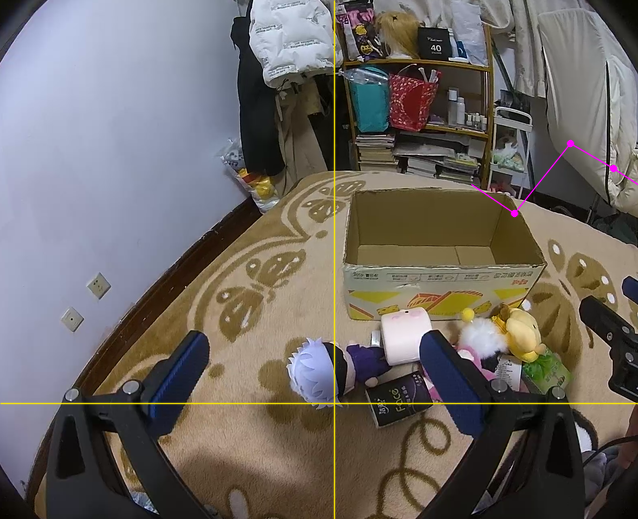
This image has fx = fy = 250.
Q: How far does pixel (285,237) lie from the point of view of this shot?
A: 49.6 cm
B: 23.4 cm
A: A: 49.6 cm
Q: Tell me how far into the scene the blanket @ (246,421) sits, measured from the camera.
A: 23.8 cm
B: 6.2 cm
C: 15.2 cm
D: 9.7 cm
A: A: 23.8 cm
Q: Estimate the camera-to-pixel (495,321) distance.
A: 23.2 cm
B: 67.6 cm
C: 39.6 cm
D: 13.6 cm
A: A: 23.2 cm
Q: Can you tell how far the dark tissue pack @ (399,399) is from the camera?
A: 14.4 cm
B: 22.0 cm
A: B: 22.0 cm
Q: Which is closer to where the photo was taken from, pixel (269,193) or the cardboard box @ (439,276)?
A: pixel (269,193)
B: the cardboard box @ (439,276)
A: B: the cardboard box @ (439,276)
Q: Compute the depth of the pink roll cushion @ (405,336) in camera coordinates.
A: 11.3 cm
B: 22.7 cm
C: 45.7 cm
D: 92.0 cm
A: B: 22.7 cm
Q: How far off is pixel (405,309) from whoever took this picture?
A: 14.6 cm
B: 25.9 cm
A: B: 25.9 cm
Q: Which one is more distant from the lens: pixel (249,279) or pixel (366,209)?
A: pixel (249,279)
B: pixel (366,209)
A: A: pixel (249,279)
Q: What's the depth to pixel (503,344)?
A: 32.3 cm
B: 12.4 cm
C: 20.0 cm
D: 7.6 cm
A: C: 20.0 cm
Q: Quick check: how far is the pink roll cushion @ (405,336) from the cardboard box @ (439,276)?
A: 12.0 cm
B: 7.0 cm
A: B: 7.0 cm
